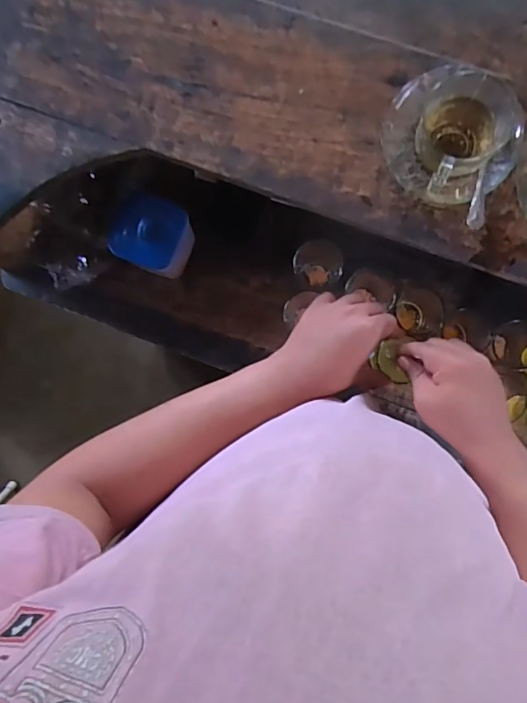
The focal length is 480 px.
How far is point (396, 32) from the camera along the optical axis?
0.651m

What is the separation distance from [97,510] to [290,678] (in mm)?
264

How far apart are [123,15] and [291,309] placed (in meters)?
0.390

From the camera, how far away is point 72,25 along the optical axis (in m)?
0.557

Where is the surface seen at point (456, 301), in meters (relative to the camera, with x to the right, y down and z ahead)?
(0.261, -0.068, 0.643)

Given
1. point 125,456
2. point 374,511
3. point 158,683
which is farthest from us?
point 125,456

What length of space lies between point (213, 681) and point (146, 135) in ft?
1.748

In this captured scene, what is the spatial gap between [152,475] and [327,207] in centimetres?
33.1

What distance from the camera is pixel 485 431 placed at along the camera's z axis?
458 mm

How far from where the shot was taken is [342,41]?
52.0cm

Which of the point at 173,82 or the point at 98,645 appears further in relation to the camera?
the point at 173,82

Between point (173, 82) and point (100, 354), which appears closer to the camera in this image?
point (173, 82)

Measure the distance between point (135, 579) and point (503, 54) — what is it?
0.755 metres

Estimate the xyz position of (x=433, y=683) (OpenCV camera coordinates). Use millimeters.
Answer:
(77, 150, 214)

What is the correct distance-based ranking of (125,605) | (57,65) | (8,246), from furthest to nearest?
1. (8,246)
2. (57,65)
3. (125,605)

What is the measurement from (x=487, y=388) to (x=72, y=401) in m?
1.336

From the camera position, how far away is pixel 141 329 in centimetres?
68.2

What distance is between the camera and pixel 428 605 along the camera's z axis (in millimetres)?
254

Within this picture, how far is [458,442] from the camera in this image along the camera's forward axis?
1.518ft

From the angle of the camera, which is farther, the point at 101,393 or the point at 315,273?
the point at 101,393

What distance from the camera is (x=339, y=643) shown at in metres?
0.220

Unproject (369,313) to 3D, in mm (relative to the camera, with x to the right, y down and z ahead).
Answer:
(115, -41, 519)

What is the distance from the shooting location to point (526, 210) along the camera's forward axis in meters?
0.488
